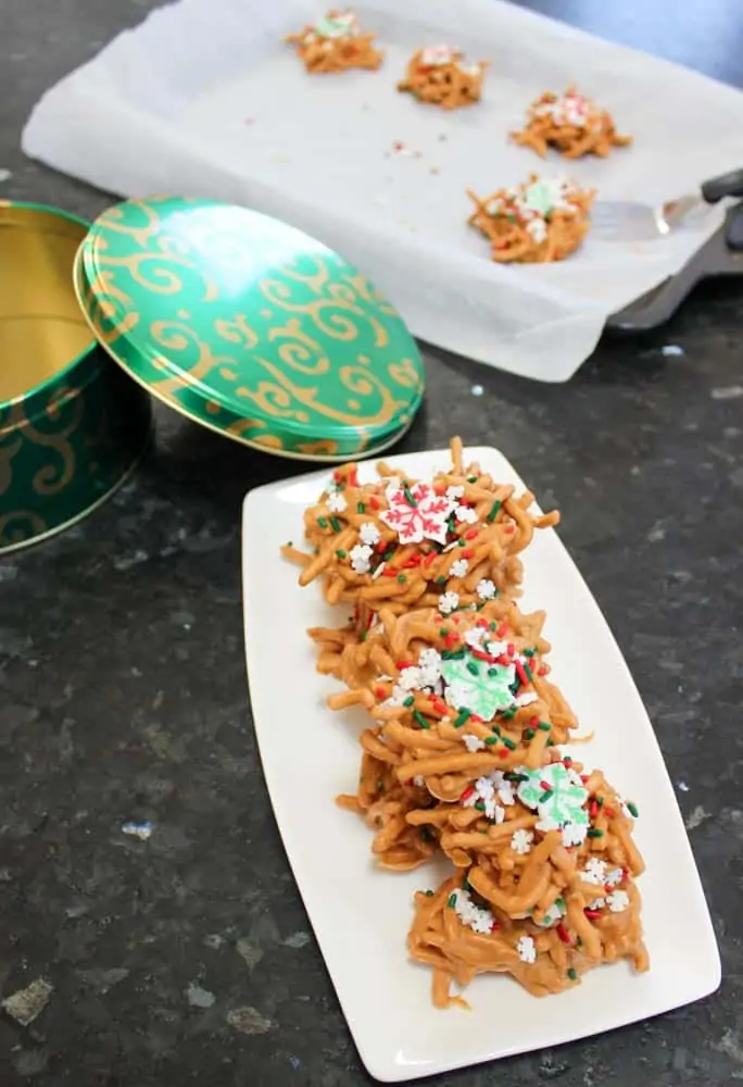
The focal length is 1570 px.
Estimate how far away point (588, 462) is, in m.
0.847
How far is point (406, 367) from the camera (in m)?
0.822
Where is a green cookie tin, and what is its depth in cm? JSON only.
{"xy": [248, 328], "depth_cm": 78.8}
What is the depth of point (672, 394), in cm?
88.8
